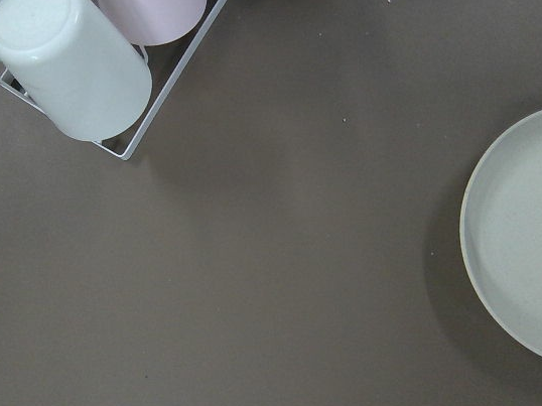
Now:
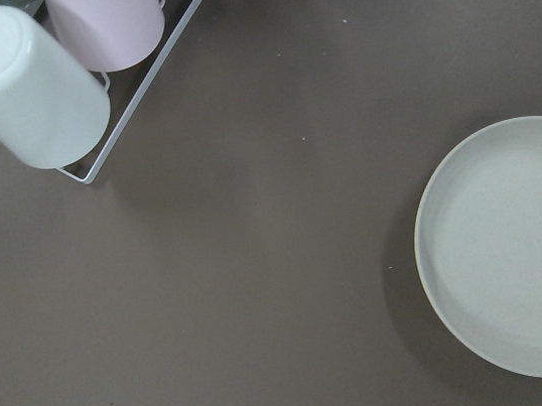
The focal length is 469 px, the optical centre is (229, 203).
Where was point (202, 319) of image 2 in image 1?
[236, 300]
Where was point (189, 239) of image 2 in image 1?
[225, 219]
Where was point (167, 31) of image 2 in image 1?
[209, 7]
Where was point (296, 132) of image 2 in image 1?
[337, 113]
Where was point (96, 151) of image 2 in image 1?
[135, 127]
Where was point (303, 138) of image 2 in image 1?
[344, 119]
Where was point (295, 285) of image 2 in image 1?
[331, 269]
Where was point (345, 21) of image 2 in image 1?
[389, 1]
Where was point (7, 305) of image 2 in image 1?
[43, 279]
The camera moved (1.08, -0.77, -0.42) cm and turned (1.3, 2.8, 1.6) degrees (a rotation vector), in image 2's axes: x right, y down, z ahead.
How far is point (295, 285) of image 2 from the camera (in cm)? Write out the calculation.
Match in image 1: (331, 269)
Lens distortion: small
Corrected for the turn = (331, 269) rotated by (-1.3, -2.8, -1.6) degrees = (309, 277)
Shift in x = 309 - 295 = 14 px
Pixels from centre = 309 - 229 = 80 px
Depth = (focal length * move right - pixels from centre * move ahead) / shift = (469 * 1.08 - 80 * (-0.42)) / 14 = (506.52 - (-33.6)) / 14 = 540.12 / 14 = 38.6 cm
